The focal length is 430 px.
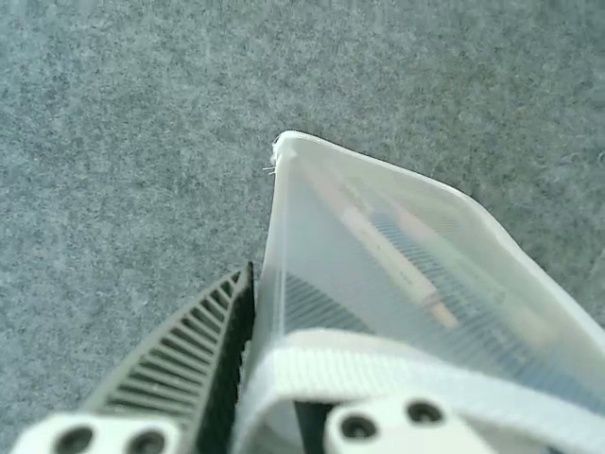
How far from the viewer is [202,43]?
0.255 metres

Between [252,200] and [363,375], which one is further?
[252,200]

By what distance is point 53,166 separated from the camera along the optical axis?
0.245 metres

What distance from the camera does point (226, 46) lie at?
0.256 metres

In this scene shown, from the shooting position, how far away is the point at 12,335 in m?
0.240

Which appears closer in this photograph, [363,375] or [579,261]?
[363,375]

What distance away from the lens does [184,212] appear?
0.823 feet

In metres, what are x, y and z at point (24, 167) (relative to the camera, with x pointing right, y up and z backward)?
(-0.158, 0.035, -0.243)

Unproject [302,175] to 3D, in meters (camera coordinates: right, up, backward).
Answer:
(0.000, 0.030, -0.241)

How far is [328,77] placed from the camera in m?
0.262

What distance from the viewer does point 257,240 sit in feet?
0.835

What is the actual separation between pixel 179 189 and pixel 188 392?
0.184 meters

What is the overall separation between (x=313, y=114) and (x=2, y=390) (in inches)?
9.40

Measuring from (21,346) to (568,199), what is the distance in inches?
13.47

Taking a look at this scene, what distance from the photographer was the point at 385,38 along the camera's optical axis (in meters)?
0.266
